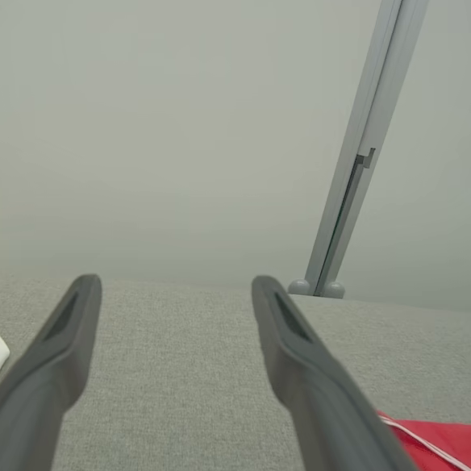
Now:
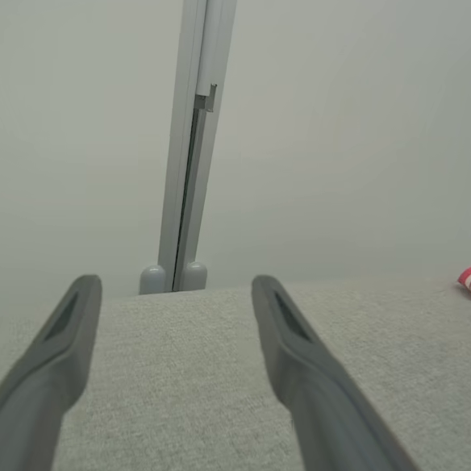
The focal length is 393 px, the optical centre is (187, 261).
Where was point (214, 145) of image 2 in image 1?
[366, 194]
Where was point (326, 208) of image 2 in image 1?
[461, 255]
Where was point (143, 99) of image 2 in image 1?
[316, 157]
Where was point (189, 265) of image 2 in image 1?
[330, 284]
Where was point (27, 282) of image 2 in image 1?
[209, 275]
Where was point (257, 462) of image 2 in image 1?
[367, 376]
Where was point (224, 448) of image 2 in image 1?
[350, 367]
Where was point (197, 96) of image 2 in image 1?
[358, 156]
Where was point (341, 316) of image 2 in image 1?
[441, 329]
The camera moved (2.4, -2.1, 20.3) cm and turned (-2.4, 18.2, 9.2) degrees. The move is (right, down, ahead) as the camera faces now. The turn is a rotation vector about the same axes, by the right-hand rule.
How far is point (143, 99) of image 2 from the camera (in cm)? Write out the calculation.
Match in image 1: (316, 157)
Lens distortion: small
Corrected for the turn = (316, 157) rotated by (2.4, -18.2, -9.2) degrees = (169, 135)
Shift in y = 135 - 99 = 36 px
Pixels from centre = 135 - 261 = -126 px
Depth = (focal length * move down - pixels from centre * move ahead) / shift = (393 * (-2.1) - (-126) * 20.3) / 36 = (-825.3 - (-2557.8)) / 36 = 1732.5 / 36 = 48.1 cm
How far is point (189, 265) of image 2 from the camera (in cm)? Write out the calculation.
Match in image 1: (330, 284)
Lens distortion: small
Corrected for the turn = (330, 284) rotated by (2.4, -18.2, -9.2) degrees = (200, 254)
Shift in x = 200 - 189 = 11 px
Pixels from centre = 200 - 187 = 13 px
Depth = (focal length * move right - pixels from centre * move ahead) / shift = (393 * 2.4 - 13 * 20.3) / 11 = (943.2 - 263.9) / 11 = 679.3 / 11 = 61.8 cm
